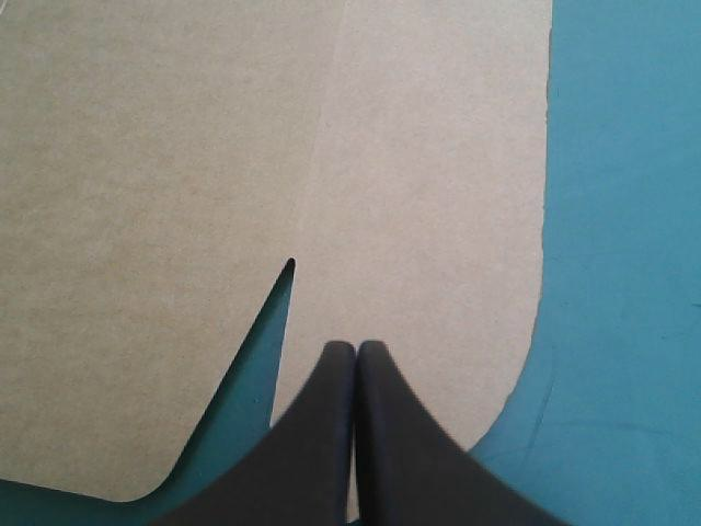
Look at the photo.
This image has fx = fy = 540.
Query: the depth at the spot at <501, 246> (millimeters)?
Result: 204 mm.
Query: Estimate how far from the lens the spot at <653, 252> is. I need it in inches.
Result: 8.2 in.
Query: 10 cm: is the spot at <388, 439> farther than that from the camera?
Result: No.
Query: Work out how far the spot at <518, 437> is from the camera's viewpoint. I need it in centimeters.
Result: 18.8 cm.
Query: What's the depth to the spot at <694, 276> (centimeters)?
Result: 20.4 cm.
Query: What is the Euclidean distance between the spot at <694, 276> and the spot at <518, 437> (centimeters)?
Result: 9.1 cm.
